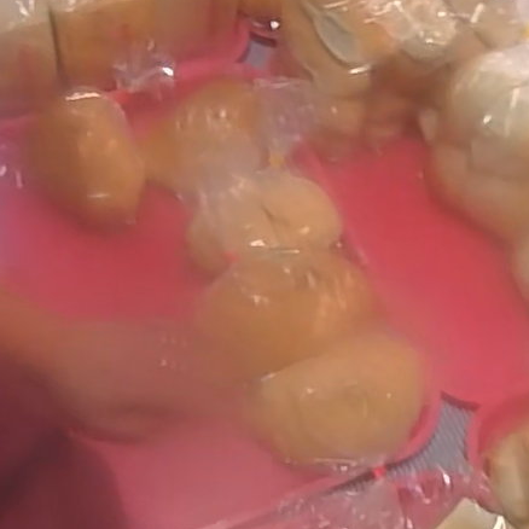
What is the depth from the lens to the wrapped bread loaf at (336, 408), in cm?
56.0
